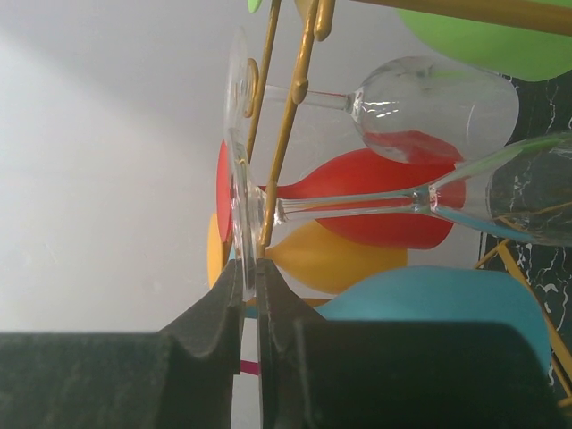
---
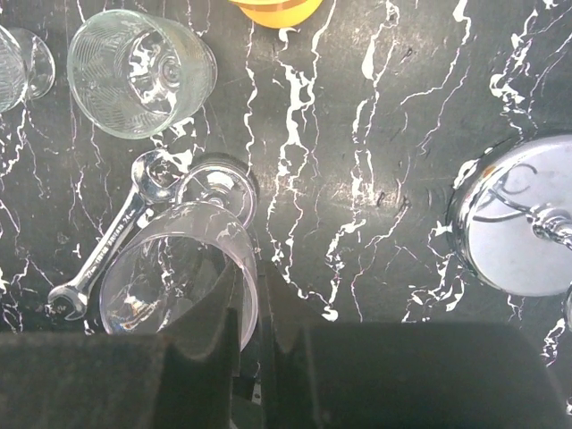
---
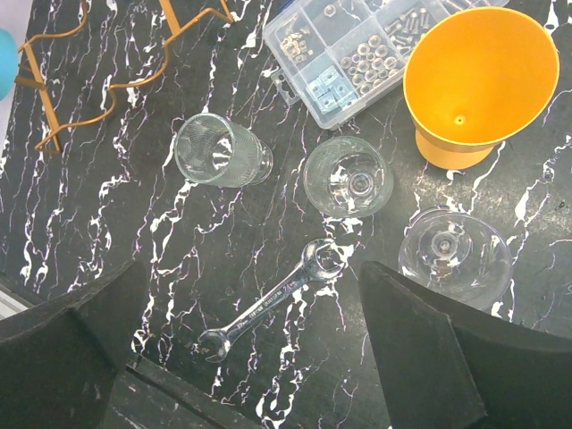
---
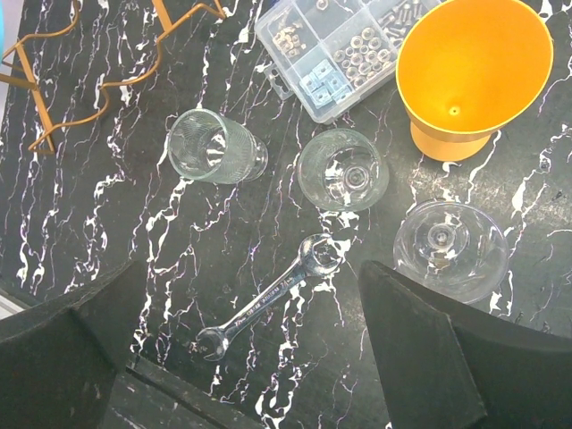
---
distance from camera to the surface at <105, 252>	54.8 cm
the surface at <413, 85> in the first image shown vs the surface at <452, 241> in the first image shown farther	the surface at <452, 241> in the first image shown
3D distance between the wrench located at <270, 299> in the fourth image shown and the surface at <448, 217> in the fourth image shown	21.4 cm
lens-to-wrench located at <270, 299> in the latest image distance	45.9 cm
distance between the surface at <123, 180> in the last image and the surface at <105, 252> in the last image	11.1 cm
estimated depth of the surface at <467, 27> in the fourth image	25.8 cm
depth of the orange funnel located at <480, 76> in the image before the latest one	29.5 cm
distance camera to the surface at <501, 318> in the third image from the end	39.0 cm
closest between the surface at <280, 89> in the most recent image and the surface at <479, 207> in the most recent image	the surface at <479, 207> in the most recent image
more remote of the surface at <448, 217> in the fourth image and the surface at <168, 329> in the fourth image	the surface at <168, 329> in the fourth image
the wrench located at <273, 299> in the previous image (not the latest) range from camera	46.2 cm
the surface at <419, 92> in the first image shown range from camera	24.7 cm
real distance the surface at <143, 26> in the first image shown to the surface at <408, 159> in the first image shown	39.2 cm
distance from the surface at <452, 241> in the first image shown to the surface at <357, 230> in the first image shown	33.4 cm
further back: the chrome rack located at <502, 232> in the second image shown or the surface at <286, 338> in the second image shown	the chrome rack located at <502, 232> in the second image shown
